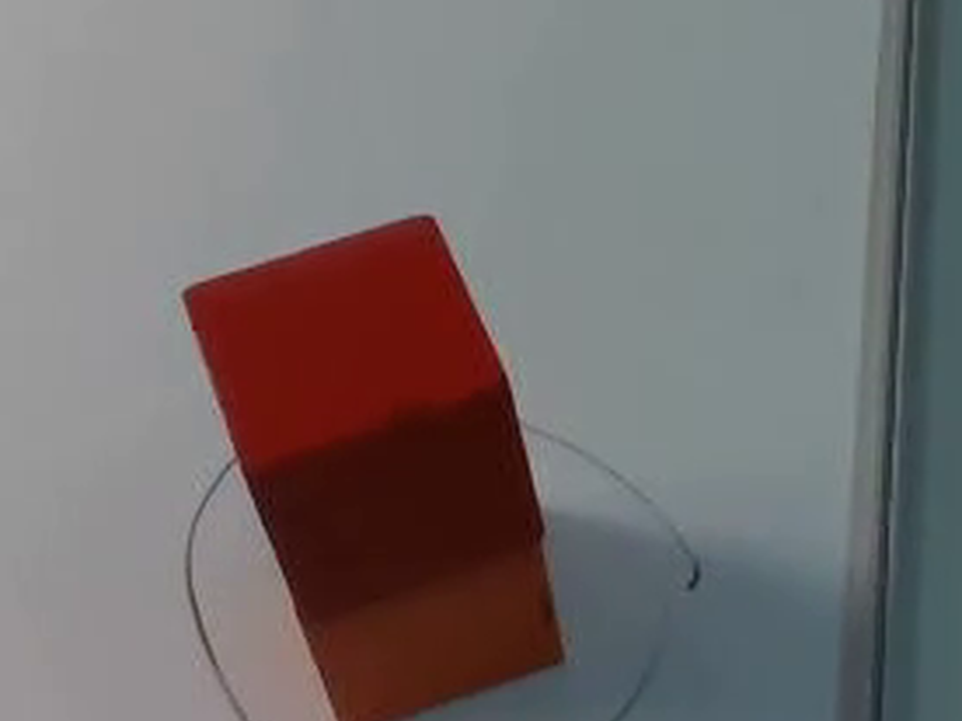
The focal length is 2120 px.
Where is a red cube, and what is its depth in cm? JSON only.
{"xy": [350, 353], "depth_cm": 39.0}
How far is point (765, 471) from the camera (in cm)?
49.3
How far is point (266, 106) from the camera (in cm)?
59.5
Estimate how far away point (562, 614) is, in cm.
47.1
